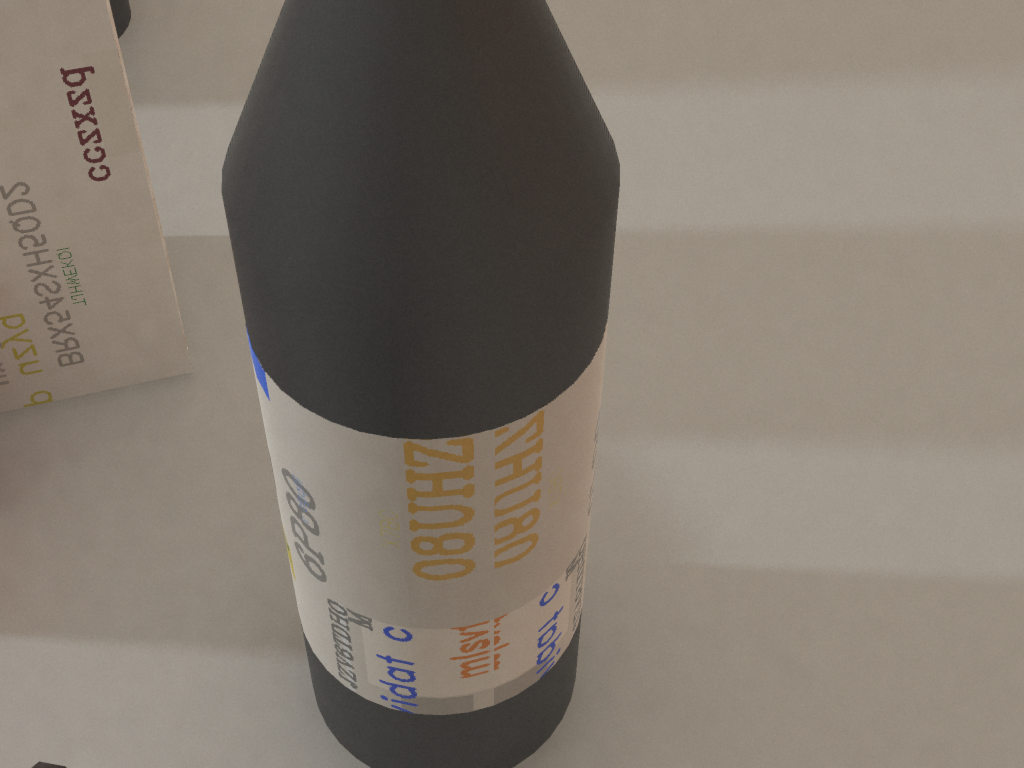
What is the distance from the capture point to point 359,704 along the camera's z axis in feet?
1.218

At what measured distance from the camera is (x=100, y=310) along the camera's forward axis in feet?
1.498

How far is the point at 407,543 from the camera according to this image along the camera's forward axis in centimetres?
30.7

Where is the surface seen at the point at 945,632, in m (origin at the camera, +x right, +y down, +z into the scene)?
(0.127, 0.073, 0.427)

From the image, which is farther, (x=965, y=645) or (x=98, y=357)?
(x=98, y=357)

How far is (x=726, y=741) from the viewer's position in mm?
403

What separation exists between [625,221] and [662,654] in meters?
0.184

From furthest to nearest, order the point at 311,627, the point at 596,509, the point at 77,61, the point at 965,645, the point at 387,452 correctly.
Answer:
the point at 596,509 > the point at 965,645 > the point at 77,61 > the point at 311,627 > the point at 387,452

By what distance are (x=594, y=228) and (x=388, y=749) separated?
17.8 centimetres

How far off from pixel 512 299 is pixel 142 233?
0.707 feet

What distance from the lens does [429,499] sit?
295 millimetres

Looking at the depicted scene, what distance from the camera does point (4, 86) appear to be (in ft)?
1.273

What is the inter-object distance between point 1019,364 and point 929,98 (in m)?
0.145

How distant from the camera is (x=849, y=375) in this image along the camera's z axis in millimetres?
493

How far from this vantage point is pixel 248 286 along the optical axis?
0.899 ft

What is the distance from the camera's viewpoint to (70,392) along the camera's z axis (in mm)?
479

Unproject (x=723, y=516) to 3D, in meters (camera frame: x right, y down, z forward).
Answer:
(0.066, 0.041, 0.453)

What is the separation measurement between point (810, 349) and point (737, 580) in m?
0.101

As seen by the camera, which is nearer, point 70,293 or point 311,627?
point 311,627

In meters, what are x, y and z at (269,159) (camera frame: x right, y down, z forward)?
(-0.042, -0.039, 0.254)

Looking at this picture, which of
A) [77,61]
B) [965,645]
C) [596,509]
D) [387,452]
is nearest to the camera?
[387,452]

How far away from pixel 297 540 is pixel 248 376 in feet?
0.541
